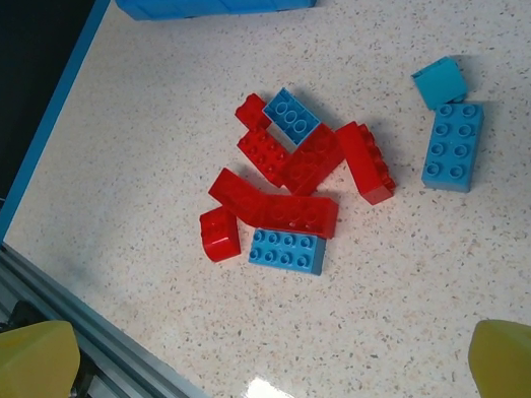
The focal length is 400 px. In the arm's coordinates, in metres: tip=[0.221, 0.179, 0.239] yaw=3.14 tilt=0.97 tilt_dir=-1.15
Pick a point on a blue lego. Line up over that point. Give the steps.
Blue lego: at (440, 81)
Where the gripper would land: (442, 349)
Offset right in the image ≈ 0.035 m
Offset up in the image ≈ 0.192 m
Image right, in the arm's axes = (cos(yaw), sin(yaw)) = (cos(3.14), sin(3.14)) = (-1.000, 0.002)
Image up, in the arm's axes = (-sin(yaw), cos(yaw)) = (-0.002, -1.000)
Move = offset right × image right + offset up × image up = 0.035 × (-1.000, 0.002) + 0.192 × (-0.002, -1.000) = (-0.035, -0.192) m
Goal = tip + move = (0.221, 0.179) + (-0.035, -0.192) = (0.186, -0.013) m
Length of the move = √((-0.035)² + (-0.192)²) = 0.195 m
Lined up already (within 0.02 m)? 0.195 ≥ 0.02, so no
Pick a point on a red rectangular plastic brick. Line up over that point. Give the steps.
Red rectangular plastic brick: at (374, 183)
Where the gripper would land: (442, 349)
Offset right in the image ≈ -0.025 m
Offset up in the image ≈ 0.119 m
Image right, in the arm's axes = (cos(yaw), sin(yaw)) = (cos(3.14), sin(3.14)) = (-1.000, 0.002)
Image up, in the arm's axes = (-sin(yaw), cos(yaw)) = (-0.002, -1.000)
Move = offset right × image right + offset up × image up = -0.025 × (-1.000, 0.002) + 0.119 × (-0.002, -1.000) = (0.025, -0.119) m
Goal = tip + move = (0.221, 0.179) + (0.025, -0.119) = (0.246, 0.060) m
Length of the move = √(0.025² + (-0.119)²) = 0.122 m
Lined up already (within 0.02 m)? 0.122 ≥ 0.02, so no
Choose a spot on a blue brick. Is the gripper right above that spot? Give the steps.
Blue brick: at (451, 157)
Where the gripper would land: (442, 349)
Offset right in the image ≈ 0.031 m
Offset up in the image ≈ 0.130 m
Image right, in the arm's axes = (cos(yaw), sin(yaw)) = (cos(3.14), sin(3.14)) = (-1.000, 0.002)
Image up, in the arm's axes = (-sin(yaw), cos(yaw)) = (-0.002, -1.000)
Move = offset right × image right + offset up × image up = 0.031 × (-1.000, 0.002) + 0.130 × (-0.002, -1.000) = (-0.031, -0.130) m
Goal = tip + move = (0.221, 0.179) + (-0.031, -0.130) = (0.190, 0.049) m
Length of the move = √((-0.031)² + (-0.130)²) = 0.134 m
Lined up (within 0.02 m)? 0.134 ≥ 0.02, so no
